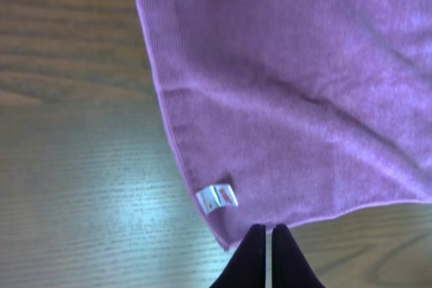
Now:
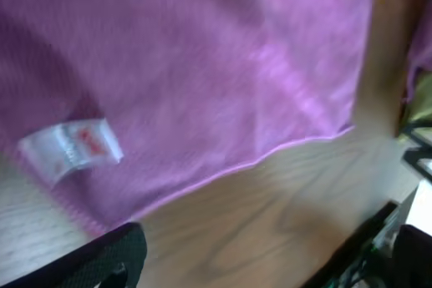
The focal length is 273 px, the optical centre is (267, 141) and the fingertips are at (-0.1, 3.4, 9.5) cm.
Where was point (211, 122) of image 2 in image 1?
[298, 185]
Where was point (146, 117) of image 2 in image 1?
[254, 182]
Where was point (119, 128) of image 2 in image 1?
[240, 187]
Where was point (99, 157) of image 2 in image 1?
[228, 203]
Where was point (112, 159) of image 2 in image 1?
[234, 204]
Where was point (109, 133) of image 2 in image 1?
[232, 192]
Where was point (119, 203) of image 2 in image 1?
[238, 228]
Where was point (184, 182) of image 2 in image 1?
[280, 222]
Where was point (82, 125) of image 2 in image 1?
[221, 186]
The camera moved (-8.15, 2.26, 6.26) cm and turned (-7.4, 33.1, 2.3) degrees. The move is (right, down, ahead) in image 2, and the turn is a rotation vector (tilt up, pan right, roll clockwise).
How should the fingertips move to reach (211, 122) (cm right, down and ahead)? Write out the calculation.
Same point in image 1: (298, 185)
Lens distortion: small
With the camera's turn undone = (298, 185) rotated by (7.4, -33.1, -2.3) degrees = (132, 153)
Shift in x = 132 − 211 = -79 px
Pixels from centre = 132 − 267 = -135 px
Depth = (focal length × move right − pixels from centre × move ahead) ÷ shift = (273 × (-8.15) − (-135) × 6.26) ÷ (-79) = (-2224.95 − (-845.1)) ÷ (-79) = -1379.85 ÷ (-79) = 17.5 cm
Right of the camera = (x − centre x) × depth ÷ focal length = (211 − 267) × 17.5 ÷ 273 = -3.6 cm
Down from the camera = (y − centre y) × depth ÷ focal length = (122 − 141) × 17.5 ÷ 273 = -1.2 cm
From the fingertips = (right, down, depth) − fingertips = (-3.6, -1.2, 17.5) − (-0.1, 3.4, 9.5) = (-3.5, -4.6, 8.0) cm
Between the fingers? no
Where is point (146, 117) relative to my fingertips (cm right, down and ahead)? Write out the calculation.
Same point in image 1: (254, 182)
Lens distortion: small
With the camera's turn undone = (254, 182) rotated by (7.4, -33.1, -2.3) degrees = (73, 155)
Shift in x = 73 − 146 = -73 px
Pixels from centre = 73 − 267 = -194 px
Depth = (focal length × move right − pixels from centre × move ahead) ÷ shift = (273 × (-8.15) − (-194) × 6.26) ÷ (-73) = (-2224.95 − (-1214.44)) ÷ (-73) = -1010.51 ÷ (-73) = 13.8 cm
Right of the camera = (x − centre x) × depth ÷ focal length = (146 − 267) × 13.8 ÷ 273 = -6.1 cm
Down from the camera = (y − centre y) × depth ÷ focal length = (117 − 141) × 13.8 ÷ 273 = -1.2 cm
From the fingertips = (right, down, depth) − fingertips = (-6.1, -1.2, 13.8) − (-0.1, 3.4, 9.5) = (-6.0, -4.6, 4.3) cm
Between the fingers? no
